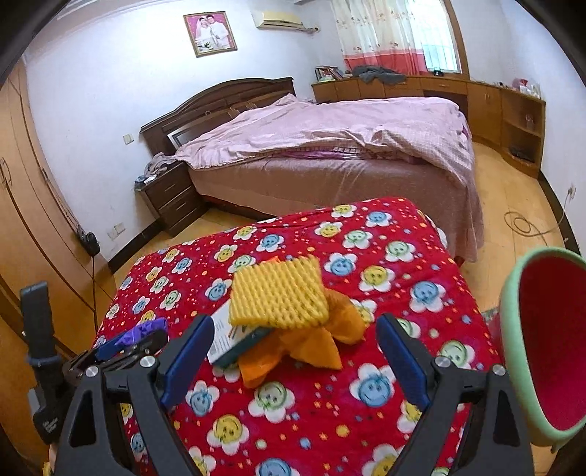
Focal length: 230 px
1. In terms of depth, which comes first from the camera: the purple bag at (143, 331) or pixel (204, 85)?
The purple bag at (143, 331)
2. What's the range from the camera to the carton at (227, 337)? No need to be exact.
19 cm
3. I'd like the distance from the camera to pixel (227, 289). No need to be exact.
28 cm
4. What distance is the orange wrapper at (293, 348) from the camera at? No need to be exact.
17 cm
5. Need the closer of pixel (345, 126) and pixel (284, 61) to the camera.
Pixel (345, 126)
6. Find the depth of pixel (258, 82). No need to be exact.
210 cm
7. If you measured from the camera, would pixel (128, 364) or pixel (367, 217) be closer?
Pixel (128, 364)
